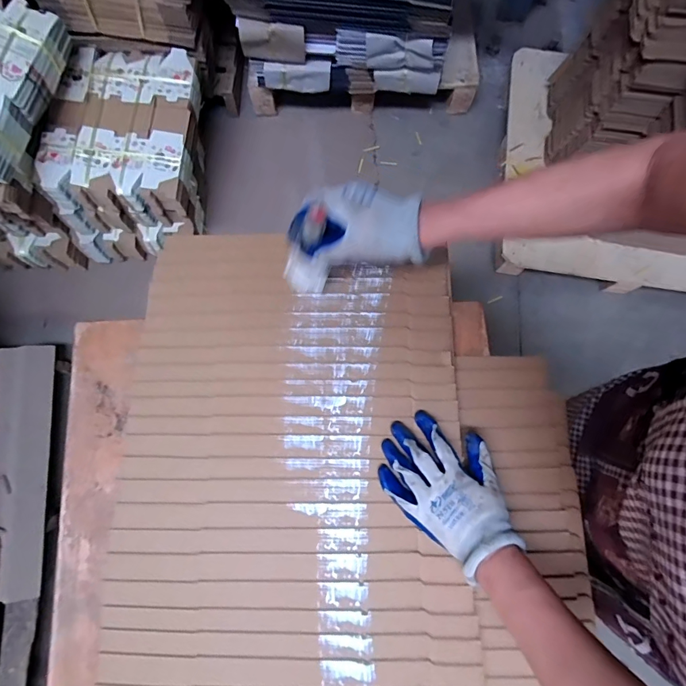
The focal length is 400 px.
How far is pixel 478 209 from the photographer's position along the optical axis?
0.40 metres

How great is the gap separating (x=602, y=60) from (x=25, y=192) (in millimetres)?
1671

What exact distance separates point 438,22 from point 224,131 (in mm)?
793

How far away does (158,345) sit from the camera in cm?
55.7

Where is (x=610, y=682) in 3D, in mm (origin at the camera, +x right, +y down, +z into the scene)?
(217, 275, 328)

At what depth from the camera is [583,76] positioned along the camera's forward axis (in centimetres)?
125.0

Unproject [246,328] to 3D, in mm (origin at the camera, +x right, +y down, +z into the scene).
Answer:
(-133, -20, 561)

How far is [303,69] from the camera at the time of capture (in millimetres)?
1314

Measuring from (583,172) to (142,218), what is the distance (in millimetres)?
1257

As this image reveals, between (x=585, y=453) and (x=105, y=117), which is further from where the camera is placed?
(x=105, y=117)

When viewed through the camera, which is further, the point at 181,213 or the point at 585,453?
the point at 181,213

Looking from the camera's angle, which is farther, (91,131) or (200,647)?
(91,131)

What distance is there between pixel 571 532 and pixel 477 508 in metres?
0.16

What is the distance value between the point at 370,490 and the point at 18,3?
1.41 metres

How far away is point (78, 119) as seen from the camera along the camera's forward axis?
1.16 metres

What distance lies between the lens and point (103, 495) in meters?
0.54

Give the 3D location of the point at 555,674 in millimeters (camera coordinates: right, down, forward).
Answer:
(180, 281, 342)

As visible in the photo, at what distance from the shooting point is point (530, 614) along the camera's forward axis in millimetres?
374

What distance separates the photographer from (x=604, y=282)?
1.36m

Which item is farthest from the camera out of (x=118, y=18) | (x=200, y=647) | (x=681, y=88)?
(x=118, y=18)

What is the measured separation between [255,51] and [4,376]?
1260 millimetres

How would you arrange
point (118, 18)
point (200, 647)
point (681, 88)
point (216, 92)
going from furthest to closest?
point (216, 92)
point (118, 18)
point (681, 88)
point (200, 647)

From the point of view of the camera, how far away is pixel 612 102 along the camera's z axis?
43.61 inches
